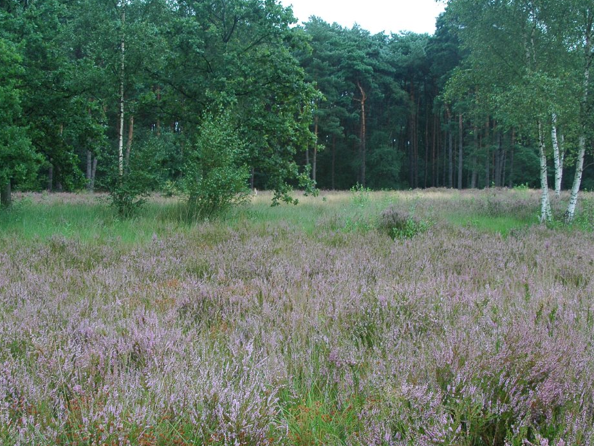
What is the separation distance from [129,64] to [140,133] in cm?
2155

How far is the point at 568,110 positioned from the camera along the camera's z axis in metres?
11.3

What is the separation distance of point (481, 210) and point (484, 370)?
45.2ft

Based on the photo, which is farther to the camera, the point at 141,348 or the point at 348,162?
the point at 348,162

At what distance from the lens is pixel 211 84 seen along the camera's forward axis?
48.7 ft

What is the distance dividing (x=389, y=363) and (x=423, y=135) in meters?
56.2

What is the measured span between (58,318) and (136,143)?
10593 millimetres

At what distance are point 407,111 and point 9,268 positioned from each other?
159 ft

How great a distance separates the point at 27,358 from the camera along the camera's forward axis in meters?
2.73

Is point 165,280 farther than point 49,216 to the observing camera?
No

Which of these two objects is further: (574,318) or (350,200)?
(350,200)

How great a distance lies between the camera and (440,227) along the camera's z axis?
9941mm

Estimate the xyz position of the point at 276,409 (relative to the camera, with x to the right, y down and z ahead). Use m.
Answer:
(-0.12, 1.04, 2.41)

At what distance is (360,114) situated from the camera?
49.0m

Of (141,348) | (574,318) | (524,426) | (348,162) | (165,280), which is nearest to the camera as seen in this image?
(524,426)

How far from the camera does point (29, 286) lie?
15.0 ft

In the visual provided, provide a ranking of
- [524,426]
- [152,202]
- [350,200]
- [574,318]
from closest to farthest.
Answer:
[524,426] < [574,318] < [152,202] < [350,200]

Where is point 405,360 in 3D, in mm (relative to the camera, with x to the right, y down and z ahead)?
(650, 822, 2608)

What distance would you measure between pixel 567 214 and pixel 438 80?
37.1m

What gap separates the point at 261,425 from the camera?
6.79ft

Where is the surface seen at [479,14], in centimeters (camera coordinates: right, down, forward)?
(574, -657, 1363)

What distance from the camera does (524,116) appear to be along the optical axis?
1198 centimetres

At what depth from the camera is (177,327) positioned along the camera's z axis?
3.58 m
